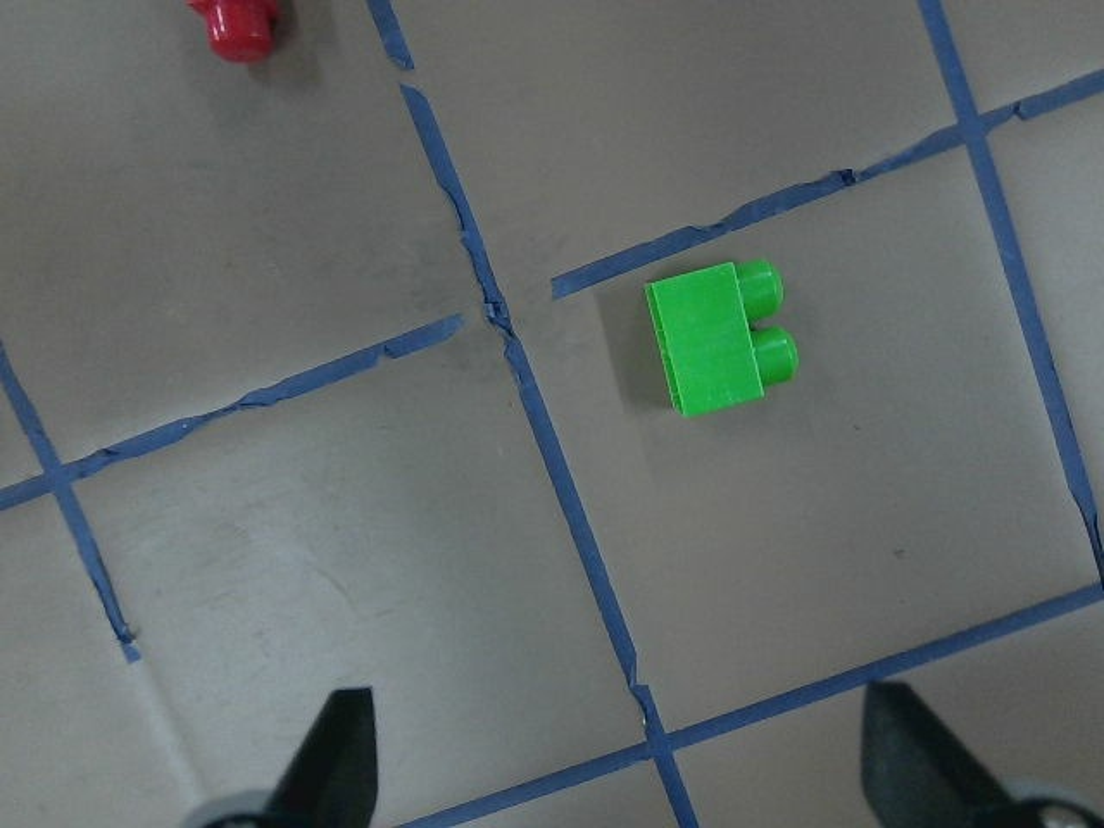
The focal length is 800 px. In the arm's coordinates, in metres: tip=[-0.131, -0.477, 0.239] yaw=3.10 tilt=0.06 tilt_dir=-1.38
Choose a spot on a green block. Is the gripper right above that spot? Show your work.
Green block: at (721, 361)
Where the gripper would land: (588, 504)
Error right in the image: about 0.060 m
Error up in the image: about 0.070 m
Image right, in the arm's axes = (cos(yaw), sin(yaw)) = (cos(3.10), sin(3.10)) = (-0.999, 0.042)
Image up, in the arm's axes = (-sin(yaw), cos(yaw)) = (-0.042, -0.999)
Move = error right * image right + error up * image up = 0.060 * (-0.999, 0.042) + 0.070 * (-0.042, -0.999) = (-0.063, -0.067) m
New position = tip + move = (-0.131, -0.477) + (-0.063, -0.067) = (-0.194, -0.544) m
Distance to move = sqrt((-0.063)^2 + (-0.067)^2) = 0.092 m
Lined up (within 0.02 m)? 0.092 >= 0.02, so no
